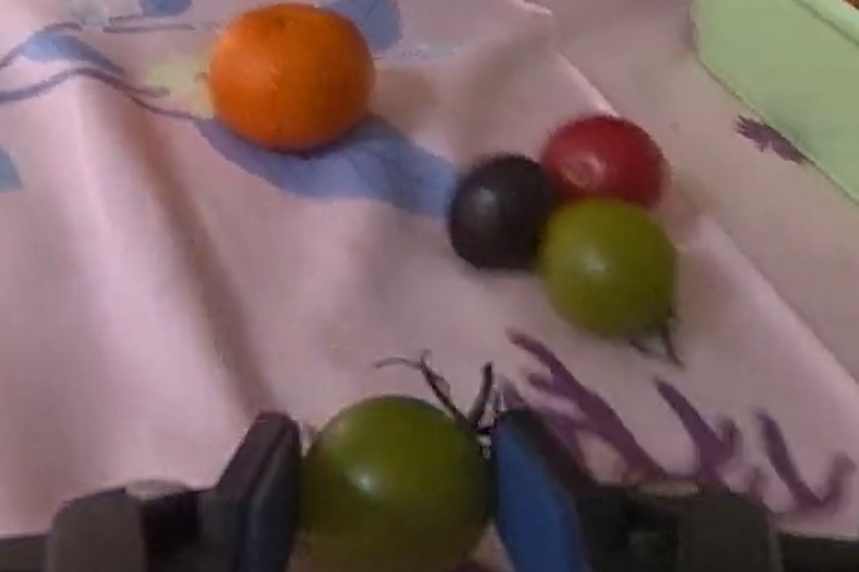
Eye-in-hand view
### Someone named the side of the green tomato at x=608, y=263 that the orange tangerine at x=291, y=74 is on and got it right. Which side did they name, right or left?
left

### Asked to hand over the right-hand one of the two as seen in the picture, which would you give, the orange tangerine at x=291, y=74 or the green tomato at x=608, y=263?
the green tomato

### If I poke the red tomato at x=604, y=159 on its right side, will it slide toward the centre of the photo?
yes

